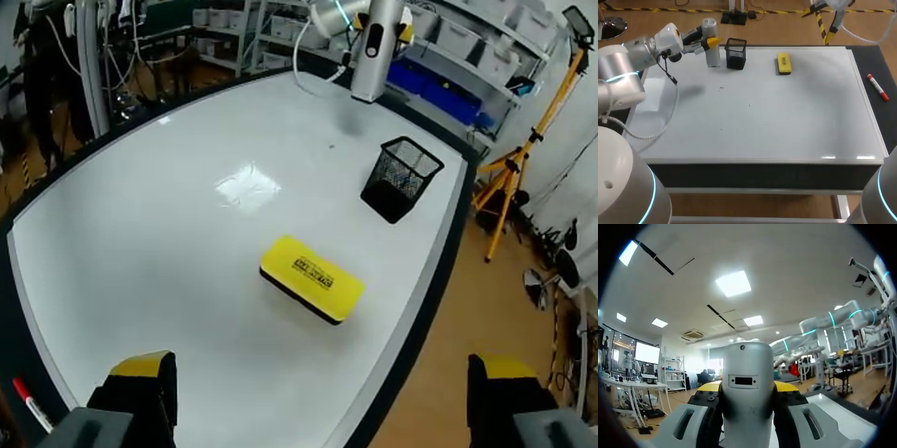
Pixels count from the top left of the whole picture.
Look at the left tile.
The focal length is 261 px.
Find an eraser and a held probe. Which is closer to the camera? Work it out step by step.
Eraser: pixel (311, 279), depth ≈ 26.7 cm
Held probe: pixel (370, 58), depth ≈ 30.9 cm
Depths: 26.7 < 30.9
Answer: eraser
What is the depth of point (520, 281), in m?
1.552
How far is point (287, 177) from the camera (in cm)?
38.7
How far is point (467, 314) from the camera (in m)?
1.271
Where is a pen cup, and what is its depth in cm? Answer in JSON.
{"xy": [401, 178], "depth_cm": 33.0}
